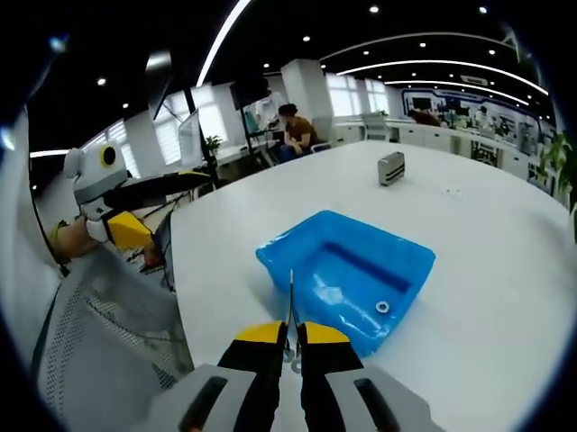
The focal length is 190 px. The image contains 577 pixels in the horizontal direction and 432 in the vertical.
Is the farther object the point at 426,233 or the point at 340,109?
the point at 340,109

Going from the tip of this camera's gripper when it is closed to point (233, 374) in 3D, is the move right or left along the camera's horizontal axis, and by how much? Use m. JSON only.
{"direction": "left", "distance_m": 0.023}

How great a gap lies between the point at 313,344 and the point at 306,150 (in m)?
2.086

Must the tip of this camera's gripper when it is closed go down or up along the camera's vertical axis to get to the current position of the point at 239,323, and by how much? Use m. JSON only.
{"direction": "down", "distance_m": 0.046}

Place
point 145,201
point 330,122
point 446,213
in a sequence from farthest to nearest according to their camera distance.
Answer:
1. point 330,122
2. point 446,213
3. point 145,201

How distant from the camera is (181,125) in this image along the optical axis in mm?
755

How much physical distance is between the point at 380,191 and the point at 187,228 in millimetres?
495

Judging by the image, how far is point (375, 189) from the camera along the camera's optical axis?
41.9 centimetres

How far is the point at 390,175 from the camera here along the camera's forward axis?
1.346 feet

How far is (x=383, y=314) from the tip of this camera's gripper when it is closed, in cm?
10.1

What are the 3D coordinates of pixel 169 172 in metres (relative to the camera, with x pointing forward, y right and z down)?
(3.302, -2.550, -1.211)

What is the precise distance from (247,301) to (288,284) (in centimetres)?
7.0

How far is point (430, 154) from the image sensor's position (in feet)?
2.076

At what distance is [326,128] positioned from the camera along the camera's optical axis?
199.2 cm

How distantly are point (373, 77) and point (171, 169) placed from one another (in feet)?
21.237

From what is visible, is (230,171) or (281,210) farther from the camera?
(230,171)

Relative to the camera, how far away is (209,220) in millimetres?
462

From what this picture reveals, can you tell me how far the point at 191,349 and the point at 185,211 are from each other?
1.690 feet

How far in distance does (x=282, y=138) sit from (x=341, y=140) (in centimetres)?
134.3

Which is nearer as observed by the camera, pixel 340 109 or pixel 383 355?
pixel 383 355

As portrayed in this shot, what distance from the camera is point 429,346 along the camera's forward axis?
118mm

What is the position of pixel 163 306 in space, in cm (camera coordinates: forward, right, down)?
(21.8, -18.7, 11.3)

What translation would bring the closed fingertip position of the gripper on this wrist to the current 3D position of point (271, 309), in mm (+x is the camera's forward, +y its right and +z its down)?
(81, -26, 30)

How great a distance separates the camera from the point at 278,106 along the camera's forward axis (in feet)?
7.280

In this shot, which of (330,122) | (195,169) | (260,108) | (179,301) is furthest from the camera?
(260,108)

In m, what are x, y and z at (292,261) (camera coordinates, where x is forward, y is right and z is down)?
(0.250, 0.002, 0.042)

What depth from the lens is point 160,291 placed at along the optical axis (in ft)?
0.751
